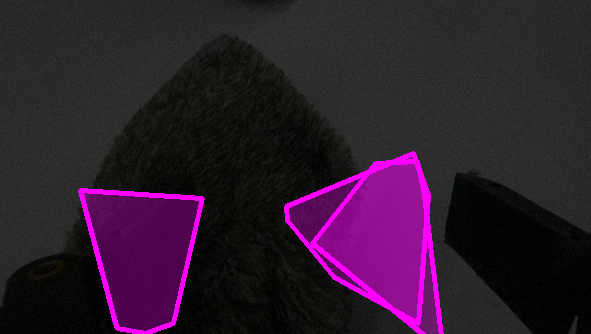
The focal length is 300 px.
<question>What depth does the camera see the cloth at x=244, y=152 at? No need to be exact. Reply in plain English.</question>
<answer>That's 13 centimeters.</answer>
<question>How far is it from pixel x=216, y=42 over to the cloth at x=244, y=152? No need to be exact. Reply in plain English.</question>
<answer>Somewhere around 5 centimeters.</answer>
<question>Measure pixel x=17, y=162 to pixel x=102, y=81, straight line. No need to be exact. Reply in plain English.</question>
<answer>Close to 5 centimeters.</answer>
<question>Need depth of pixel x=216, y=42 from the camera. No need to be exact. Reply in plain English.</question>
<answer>That's 13 centimeters.</answer>
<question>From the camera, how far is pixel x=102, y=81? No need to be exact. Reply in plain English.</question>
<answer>It's about 15 centimeters away.</answer>
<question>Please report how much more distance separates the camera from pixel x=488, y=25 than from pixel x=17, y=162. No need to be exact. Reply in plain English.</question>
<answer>Pixel x=488, y=25 sits 5 centimeters further back.</answer>
